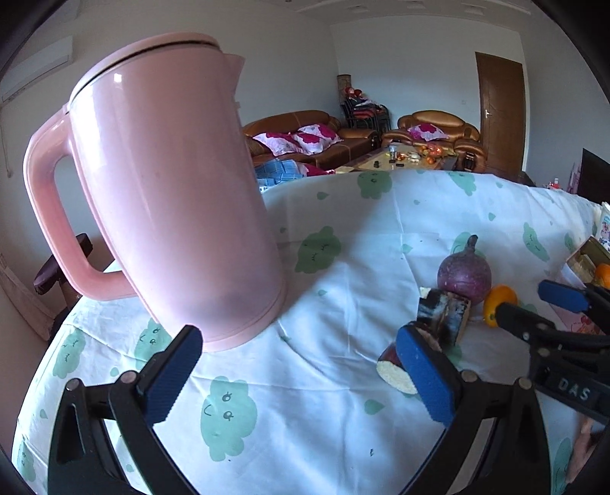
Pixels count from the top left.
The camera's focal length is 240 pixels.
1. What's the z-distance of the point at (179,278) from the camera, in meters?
0.144 meters
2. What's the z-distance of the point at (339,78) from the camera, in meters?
3.410 meters
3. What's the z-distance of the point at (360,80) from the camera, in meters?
3.241 meters
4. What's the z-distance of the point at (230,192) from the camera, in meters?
0.147 meters
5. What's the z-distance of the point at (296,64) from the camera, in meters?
2.598 meters
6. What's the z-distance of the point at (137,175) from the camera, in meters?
0.102 meters
